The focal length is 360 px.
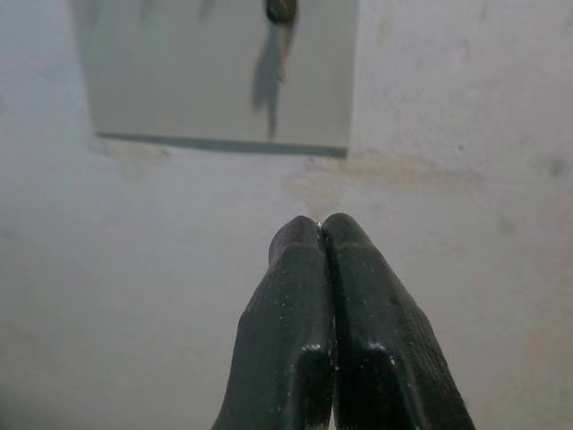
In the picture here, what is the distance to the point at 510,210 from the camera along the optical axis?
0.343 metres

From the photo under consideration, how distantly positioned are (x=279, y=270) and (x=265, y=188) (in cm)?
33.5

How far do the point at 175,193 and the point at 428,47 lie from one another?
1.021 ft

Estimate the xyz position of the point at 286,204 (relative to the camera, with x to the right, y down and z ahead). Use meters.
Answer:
(0.000, -0.007, 0.403)

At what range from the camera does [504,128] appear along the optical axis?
320mm

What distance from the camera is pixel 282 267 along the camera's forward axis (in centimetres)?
7.1

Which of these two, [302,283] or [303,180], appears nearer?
[302,283]

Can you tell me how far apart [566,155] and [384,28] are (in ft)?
0.635

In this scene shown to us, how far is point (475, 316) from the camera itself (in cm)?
39.2

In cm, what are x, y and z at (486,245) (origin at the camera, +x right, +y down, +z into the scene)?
(20.0, 3.5, 36.1)

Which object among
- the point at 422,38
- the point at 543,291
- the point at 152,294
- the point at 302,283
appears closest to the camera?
the point at 302,283

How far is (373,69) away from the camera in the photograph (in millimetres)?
329

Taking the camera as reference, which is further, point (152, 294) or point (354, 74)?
point (152, 294)

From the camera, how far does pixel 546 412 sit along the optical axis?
1.345ft

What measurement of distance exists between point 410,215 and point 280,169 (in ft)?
0.469

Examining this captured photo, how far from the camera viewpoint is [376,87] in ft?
1.096

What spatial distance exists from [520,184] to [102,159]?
18.19 inches

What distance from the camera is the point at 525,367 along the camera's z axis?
1.307 feet

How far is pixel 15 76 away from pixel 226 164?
0.289 m

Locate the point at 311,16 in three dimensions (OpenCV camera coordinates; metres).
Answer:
(0.022, -0.175, 0.324)

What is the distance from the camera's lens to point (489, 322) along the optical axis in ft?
1.280

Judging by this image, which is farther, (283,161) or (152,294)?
(152,294)

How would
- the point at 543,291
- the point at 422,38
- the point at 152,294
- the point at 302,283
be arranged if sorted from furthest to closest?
the point at 152,294 → the point at 543,291 → the point at 422,38 → the point at 302,283
